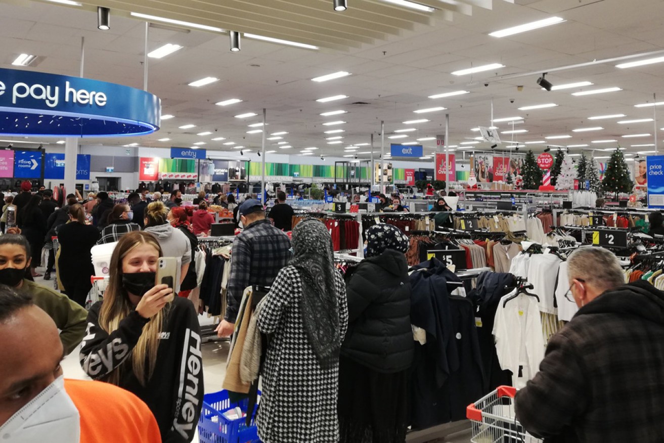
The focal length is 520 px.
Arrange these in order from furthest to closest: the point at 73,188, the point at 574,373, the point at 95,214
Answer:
the point at 73,188
the point at 95,214
the point at 574,373

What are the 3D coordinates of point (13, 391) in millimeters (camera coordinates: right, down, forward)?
(-481, 256, 787)

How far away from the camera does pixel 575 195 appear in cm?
1478

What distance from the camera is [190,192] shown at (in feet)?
69.7

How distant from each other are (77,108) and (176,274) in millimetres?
4453

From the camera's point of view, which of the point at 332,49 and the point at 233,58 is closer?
the point at 332,49

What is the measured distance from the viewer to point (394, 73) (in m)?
10.5

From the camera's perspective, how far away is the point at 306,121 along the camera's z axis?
17797mm

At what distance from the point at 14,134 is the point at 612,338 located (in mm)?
7258

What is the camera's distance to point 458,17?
277 inches

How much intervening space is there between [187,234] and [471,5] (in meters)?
3.89

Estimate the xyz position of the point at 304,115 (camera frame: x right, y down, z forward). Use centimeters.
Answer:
(-88, -334, 1641)

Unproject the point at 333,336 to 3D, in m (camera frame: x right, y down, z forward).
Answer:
(0.01, 0.59, 2.67)

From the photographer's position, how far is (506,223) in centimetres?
945

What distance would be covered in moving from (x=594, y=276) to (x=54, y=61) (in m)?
10.6

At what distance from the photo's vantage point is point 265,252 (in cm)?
416

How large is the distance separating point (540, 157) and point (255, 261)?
49.6 feet

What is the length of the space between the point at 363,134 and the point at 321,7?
16.3 m

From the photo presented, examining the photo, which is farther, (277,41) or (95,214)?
(95,214)

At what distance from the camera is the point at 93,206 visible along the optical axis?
1096 centimetres

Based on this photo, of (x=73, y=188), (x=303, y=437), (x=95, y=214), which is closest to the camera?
(x=303, y=437)

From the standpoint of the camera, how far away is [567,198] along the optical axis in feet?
52.5

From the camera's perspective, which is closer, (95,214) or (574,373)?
(574,373)
